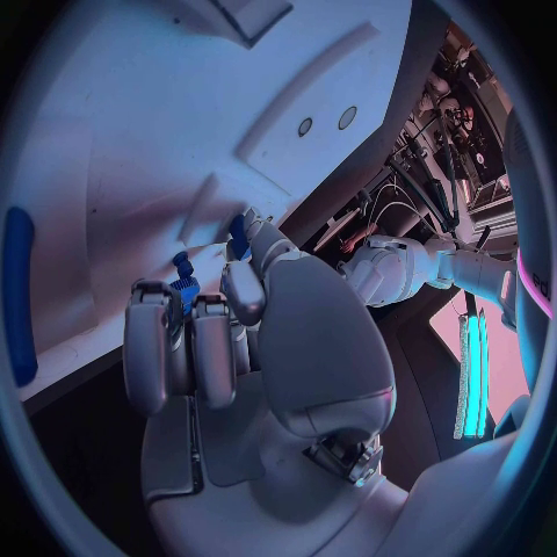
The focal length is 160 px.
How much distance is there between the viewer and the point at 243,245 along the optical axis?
120mm

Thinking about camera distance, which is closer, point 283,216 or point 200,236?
point 200,236

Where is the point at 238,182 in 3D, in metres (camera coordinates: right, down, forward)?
(-0.024, -0.051, 0.096)

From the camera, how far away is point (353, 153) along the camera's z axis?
0.190m

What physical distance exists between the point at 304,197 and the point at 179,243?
164 millimetres

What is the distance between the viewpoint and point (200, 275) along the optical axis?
178mm

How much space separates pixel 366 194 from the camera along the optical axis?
1014 mm

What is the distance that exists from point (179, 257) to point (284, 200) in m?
0.120

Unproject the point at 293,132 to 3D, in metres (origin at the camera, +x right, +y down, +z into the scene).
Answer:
(0.012, -0.074, 0.083)

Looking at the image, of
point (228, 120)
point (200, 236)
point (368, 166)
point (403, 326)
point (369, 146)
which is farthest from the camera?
point (403, 326)

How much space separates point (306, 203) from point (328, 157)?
0.311 feet

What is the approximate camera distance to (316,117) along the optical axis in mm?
81

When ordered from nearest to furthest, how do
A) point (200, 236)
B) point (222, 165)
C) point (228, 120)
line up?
point (228, 120) < point (222, 165) < point (200, 236)

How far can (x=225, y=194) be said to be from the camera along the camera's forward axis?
0.094m

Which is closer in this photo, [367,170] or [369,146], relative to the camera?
[369,146]

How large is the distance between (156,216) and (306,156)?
11.8 centimetres

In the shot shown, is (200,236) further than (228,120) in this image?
Yes

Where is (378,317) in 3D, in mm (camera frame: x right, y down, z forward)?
(2032, 606, 2600)

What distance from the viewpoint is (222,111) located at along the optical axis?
0.176 feet

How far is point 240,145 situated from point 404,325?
2940 millimetres

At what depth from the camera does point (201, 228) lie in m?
0.102

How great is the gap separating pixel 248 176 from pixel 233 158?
0.86 inches

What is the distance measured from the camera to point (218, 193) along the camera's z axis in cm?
8.8
